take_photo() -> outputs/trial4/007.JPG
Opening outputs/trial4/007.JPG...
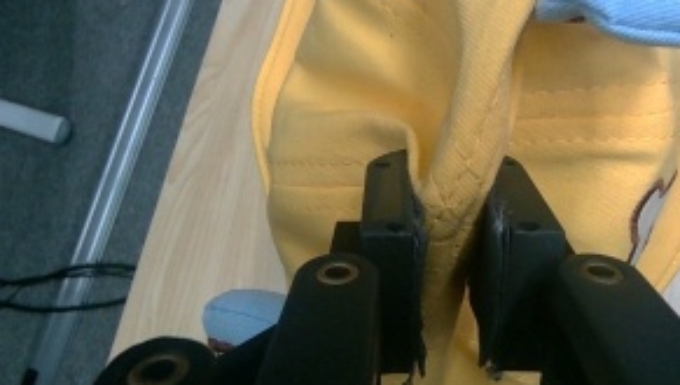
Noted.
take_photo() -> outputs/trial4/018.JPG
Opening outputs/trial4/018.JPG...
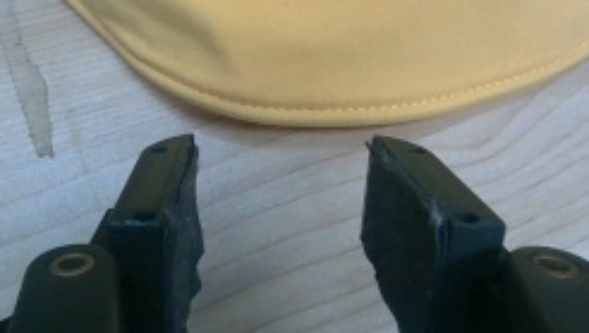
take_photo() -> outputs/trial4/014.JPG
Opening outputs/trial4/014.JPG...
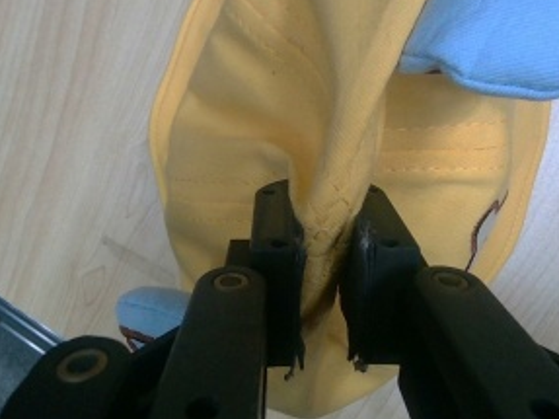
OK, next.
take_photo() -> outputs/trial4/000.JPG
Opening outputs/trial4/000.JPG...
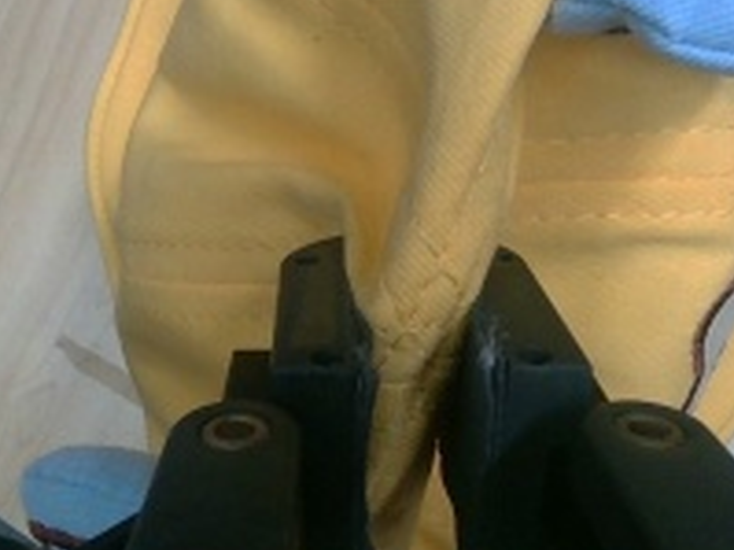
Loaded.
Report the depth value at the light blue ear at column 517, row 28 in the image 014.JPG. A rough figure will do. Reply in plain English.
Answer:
Seen from the camera, the light blue ear at column 517, row 28 in the image 014.JPG lies at a depth of 8 centimetres.
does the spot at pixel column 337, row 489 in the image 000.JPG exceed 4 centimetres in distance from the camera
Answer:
Yes
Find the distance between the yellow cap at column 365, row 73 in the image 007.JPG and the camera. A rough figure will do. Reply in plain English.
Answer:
The distance between the lens and the yellow cap at column 365, row 73 in the image 007.JPG is 12 centimetres.
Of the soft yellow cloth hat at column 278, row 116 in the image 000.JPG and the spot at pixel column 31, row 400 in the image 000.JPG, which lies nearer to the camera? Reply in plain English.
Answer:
From the camera's viewpoint, the closer of the soft yellow cloth hat at column 278, row 116 in the image 000.JPG and the spot at pixel column 31, row 400 in the image 000.JPG is the soft yellow cloth hat at column 278, row 116 in the image 000.JPG.
